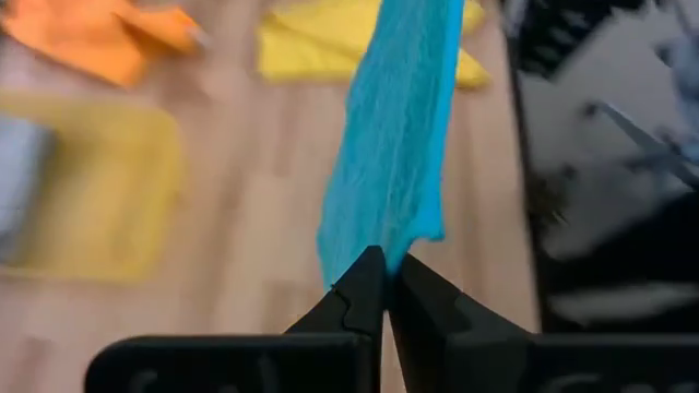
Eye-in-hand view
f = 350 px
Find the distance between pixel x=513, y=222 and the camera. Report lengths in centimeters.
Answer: 47.0
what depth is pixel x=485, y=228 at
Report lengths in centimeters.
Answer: 46.1
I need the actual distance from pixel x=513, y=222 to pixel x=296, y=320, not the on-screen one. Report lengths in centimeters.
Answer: 30.7
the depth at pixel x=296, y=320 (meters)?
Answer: 0.385
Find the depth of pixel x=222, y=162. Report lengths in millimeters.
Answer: 442
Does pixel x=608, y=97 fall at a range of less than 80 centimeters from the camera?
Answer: no
